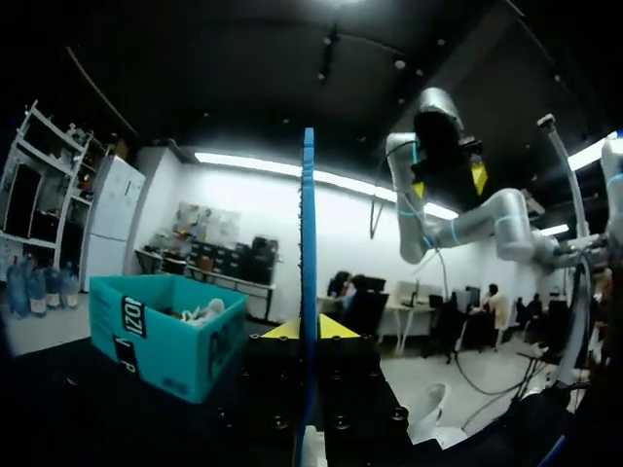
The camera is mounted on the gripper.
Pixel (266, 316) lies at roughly 2.96 metres from the camera.
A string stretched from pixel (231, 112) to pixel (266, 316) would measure 3.31 metres.
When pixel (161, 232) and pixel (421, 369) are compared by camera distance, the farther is pixel (161, 232).
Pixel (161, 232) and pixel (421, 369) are 4.60 metres apart.
